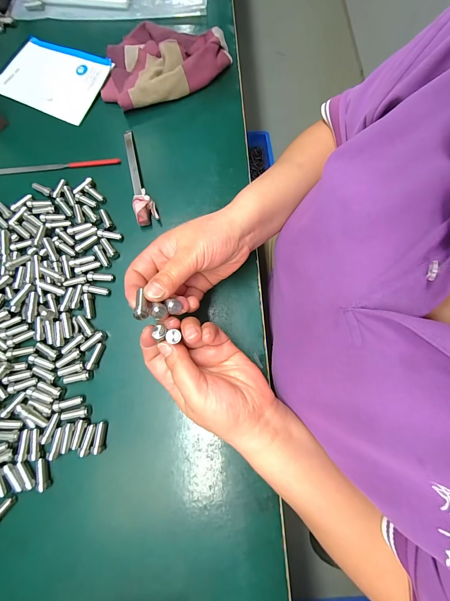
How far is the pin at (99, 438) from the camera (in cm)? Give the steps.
Edge pixels: (104, 421), (96, 455)
True size ≈ 3.3 cm
Size in pixels = √((104 - 96)² + (455 - 421)²) = 35 px
Focal length ≈ 280 px
Distance from the camera = focal length · true size / size in pixels = 280 · 3.3 / 35 = 26.4 cm
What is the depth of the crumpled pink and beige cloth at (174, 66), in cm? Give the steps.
Edge pixels: (100, 91), (232, 60)
True size ≈ 18.1 cm
Size in pixels = √((232 - 100)² + (91 - 60)²) = 136 px
Distance from the camera = focal length · true size / size in pixels = 280 · 18.1 / 136 = 37.3 cm
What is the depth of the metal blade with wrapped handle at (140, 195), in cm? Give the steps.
Edge pixels: (127, 130), (157, 221)
True size ≈ 11.6 cm
Size in pixels = √((157 - 127)² + (221 - 130)²) = 96 px
Distance from the camera = focal length · true size / size in pixels = 280 · 11.6 / 96 = 33.8 cm
